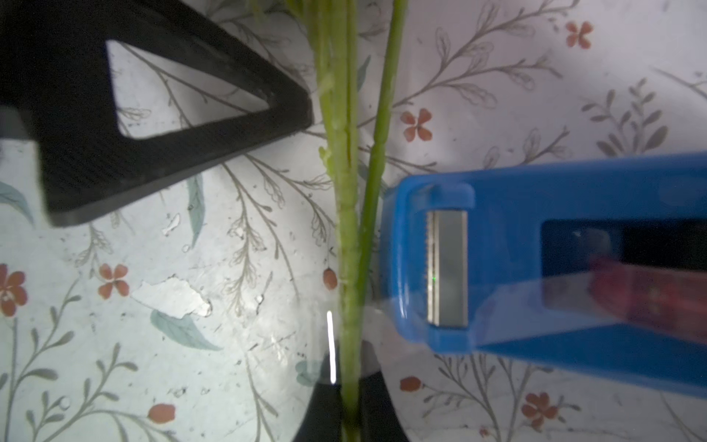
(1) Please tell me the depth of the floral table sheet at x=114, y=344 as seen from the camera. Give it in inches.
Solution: 4.0 inches
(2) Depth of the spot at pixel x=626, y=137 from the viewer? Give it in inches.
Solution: 3.9 inches
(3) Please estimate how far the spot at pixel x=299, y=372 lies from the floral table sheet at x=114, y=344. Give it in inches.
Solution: 3.1 inches
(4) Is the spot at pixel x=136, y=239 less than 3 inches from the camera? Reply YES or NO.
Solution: NO
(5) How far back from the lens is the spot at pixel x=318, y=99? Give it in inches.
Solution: 4.1 inches
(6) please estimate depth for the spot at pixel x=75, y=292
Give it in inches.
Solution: 4.1 inches
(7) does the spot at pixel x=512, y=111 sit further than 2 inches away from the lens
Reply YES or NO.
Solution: YES
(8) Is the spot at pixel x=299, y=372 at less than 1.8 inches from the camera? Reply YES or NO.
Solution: NO
